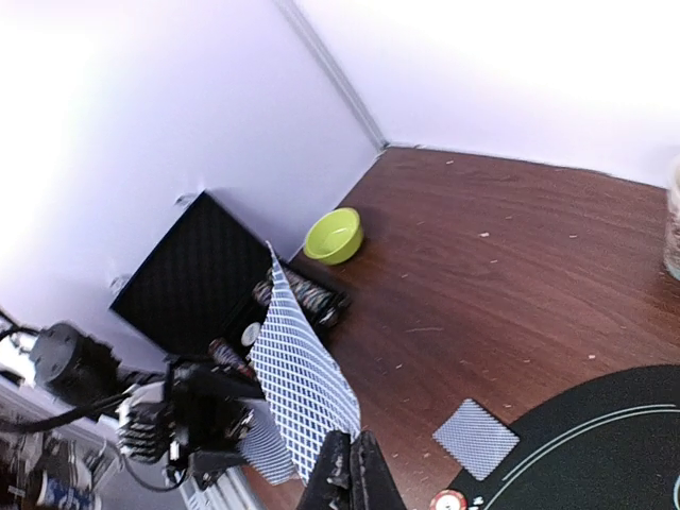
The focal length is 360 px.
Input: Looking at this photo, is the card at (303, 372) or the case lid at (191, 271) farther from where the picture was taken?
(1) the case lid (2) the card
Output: (1)
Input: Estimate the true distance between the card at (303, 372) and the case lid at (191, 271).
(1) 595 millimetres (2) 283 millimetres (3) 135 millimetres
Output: (1)
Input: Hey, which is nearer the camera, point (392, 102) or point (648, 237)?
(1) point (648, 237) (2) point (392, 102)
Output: (1)
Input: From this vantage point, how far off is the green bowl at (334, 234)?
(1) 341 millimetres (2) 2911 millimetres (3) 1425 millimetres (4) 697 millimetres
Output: (4)
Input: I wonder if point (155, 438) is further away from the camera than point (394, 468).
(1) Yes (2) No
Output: (2)
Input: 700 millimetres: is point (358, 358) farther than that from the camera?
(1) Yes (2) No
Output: (2)
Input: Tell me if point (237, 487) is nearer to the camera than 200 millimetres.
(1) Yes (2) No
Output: (2)
